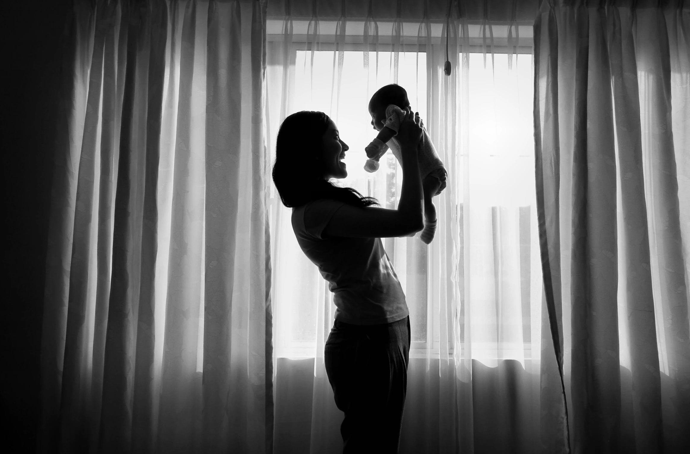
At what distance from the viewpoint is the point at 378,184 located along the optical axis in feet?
5.68

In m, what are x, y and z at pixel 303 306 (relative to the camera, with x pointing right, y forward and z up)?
(-0.18, 1.73, -0.35)

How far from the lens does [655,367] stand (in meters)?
1.63

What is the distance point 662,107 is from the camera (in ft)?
5.66

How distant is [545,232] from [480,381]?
2.28 ft

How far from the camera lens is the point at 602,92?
5.62 ft

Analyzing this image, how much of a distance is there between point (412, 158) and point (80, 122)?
5.02 feet

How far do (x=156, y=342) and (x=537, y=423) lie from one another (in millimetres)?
1654

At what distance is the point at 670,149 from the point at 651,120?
0.15 m

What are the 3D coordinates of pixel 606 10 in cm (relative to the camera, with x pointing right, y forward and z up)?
(115, 175, 95)

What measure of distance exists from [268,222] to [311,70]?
0.70 metres

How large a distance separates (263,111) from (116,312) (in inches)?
40.2

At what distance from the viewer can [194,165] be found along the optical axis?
1723 millimetres

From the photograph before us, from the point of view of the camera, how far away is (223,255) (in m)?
1.66

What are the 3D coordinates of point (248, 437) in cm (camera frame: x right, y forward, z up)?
(-40, 165, -87)

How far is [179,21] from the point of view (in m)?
1.78

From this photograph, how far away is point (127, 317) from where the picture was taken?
5.30ft

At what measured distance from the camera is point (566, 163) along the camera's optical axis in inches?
68.1
